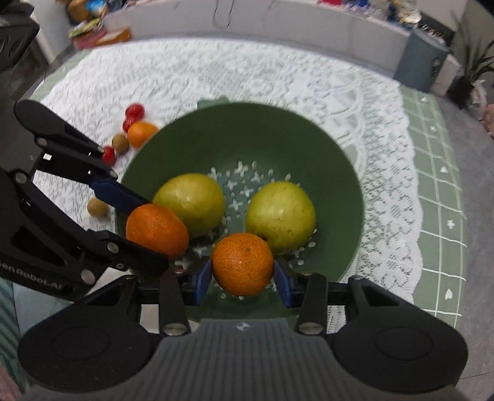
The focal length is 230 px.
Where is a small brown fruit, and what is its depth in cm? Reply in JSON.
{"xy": [96, 208], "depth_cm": 24.0}
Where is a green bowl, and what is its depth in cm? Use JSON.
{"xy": [278, 145], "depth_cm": 23.4}
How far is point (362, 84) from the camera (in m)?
0.354
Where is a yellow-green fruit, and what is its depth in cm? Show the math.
Location: (280, 212)
Edge pixels: (255, 195), (309, 237)
Apparent span = sqrt((309 - 255)**2 + (237 - 195)**2) = 68 px
Real span ~ 6.0 cm
Depth = focal length * real span / apparent span = 230 * 6.0 / 68 = 20.3 cm
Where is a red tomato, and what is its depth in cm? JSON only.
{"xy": [136, 109], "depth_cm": 30.9}
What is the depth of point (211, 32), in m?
1.299
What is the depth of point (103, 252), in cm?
9.8
